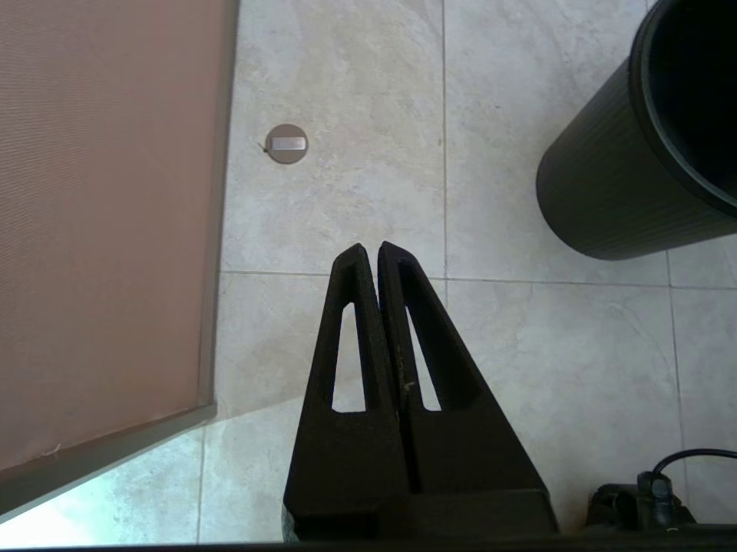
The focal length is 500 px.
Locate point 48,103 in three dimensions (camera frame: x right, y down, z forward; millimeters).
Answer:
(-188, -102, 277)

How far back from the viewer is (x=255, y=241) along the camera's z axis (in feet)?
2.23

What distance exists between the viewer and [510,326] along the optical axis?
0.69 meters

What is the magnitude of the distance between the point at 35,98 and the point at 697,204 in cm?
50.3

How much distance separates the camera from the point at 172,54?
1.534ft

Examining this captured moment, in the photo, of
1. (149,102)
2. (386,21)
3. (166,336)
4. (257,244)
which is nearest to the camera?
(149,102)

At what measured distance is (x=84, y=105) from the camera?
1.032 feet

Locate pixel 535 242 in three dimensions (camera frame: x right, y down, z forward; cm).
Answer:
(23.6, -4.8, 72.5)

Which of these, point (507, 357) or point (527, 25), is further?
point (527, 25)

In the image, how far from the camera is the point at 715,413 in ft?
2.27

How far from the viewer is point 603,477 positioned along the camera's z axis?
662mm

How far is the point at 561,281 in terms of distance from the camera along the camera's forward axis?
71.4cm

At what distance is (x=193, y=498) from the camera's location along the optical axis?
0.61m

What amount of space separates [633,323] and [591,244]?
0.14 metres

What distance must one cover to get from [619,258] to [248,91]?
578 mm

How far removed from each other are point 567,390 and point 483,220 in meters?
0.26

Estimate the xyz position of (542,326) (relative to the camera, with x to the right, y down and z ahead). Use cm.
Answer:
(23.7, 6.9, 69.8)

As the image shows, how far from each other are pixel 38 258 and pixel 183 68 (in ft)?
1.00

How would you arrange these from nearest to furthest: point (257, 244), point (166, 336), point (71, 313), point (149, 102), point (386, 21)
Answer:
point (71, 313) → point (149, 102) → point (166, 336) → point (257, 244) → point (386, 21)

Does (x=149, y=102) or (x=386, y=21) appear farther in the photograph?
(x=386, y=21)

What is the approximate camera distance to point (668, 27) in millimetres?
486

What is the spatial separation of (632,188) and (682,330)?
0.32 meters

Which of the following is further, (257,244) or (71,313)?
(257,244)
